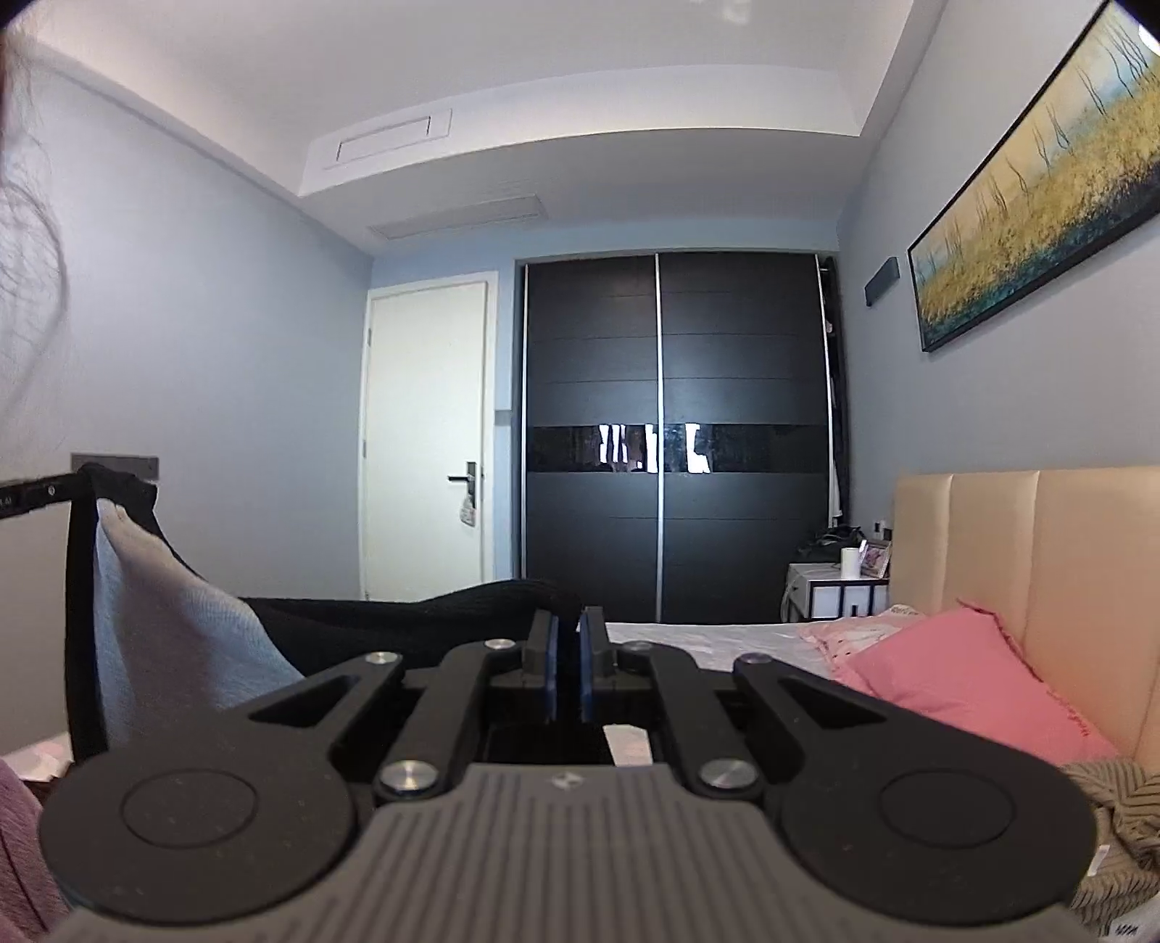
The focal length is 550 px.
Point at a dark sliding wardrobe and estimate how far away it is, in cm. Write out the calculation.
Pixel: (674, 436)
Endpoints: (523, 438), (831, 438)
Size in the image = 831 - 523 = 308 px
Actual size: about 164.2 cm
Distance from the camera = focal length * actual size / size in the image = 550 * 164.2 / 308 = 293.2 cm
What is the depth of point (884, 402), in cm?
207.7
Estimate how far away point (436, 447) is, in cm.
297.6
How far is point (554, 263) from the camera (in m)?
2.92
